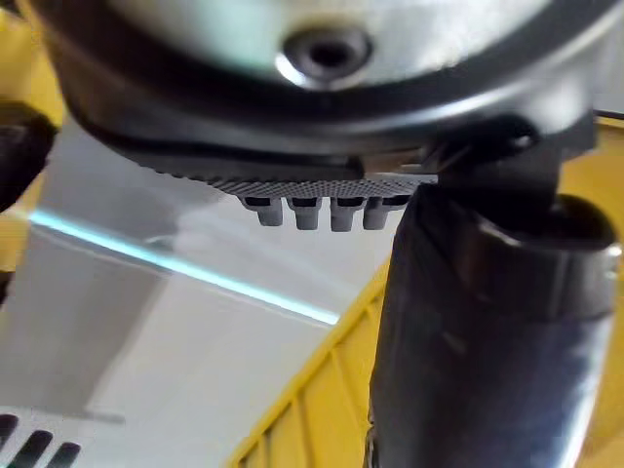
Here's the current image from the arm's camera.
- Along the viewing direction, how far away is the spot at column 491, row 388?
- 1.9 inches.
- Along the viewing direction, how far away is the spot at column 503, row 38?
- 1.6 inches.
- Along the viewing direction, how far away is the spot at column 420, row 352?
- 2.4 inches.
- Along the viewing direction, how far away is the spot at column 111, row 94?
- 1.8 inches.
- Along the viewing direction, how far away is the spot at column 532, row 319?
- 1.7 inches.
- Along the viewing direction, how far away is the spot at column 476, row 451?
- 2.1 inches.
